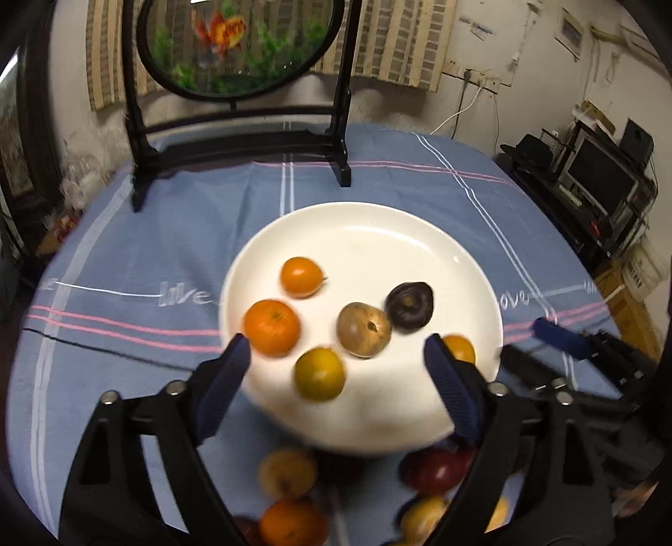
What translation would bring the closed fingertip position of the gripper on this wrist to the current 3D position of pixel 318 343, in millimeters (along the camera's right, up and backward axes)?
(-14, -30, -79)

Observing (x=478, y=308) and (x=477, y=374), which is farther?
(x=478, y=308)

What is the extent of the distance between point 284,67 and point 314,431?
1.397ft

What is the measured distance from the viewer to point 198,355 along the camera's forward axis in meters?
0.187

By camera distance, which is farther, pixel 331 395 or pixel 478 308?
pixel 478 308

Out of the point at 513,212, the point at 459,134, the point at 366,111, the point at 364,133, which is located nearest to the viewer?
the point at 513,212

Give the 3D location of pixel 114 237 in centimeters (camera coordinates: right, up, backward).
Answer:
(-30.6, 4.0, -25.7)

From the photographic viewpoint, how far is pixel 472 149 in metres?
0.559

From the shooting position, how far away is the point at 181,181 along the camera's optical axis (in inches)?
13.73

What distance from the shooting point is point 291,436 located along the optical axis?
0.159m

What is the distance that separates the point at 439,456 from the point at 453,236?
273 millimetres

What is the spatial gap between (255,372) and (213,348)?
44 millimetres

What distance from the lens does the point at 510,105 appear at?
0.887 m

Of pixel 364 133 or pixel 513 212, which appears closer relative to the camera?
pixel 513 212

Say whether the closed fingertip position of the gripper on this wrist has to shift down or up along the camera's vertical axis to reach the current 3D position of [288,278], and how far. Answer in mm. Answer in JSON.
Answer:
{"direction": "up", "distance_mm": 25}

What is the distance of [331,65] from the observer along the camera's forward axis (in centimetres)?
70.3

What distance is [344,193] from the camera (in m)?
0.377

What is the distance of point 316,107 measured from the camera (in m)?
0.349

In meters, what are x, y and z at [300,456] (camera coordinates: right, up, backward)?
(-0.023, -0.124, -0.133)

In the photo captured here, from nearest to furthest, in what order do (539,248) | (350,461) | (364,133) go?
(350,461) → (539,248) → (364,133)

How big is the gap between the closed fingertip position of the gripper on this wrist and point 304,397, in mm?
69

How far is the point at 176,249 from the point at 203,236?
0.036 m

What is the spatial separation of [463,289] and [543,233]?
0.964 feet

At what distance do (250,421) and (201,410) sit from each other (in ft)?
0.403

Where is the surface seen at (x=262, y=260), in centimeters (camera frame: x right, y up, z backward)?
(-7.0, 0.5, -23.9)

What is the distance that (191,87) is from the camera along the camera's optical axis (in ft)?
0.873

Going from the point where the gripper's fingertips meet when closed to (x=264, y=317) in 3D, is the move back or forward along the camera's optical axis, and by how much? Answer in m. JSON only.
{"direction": "forward", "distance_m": 0.046}
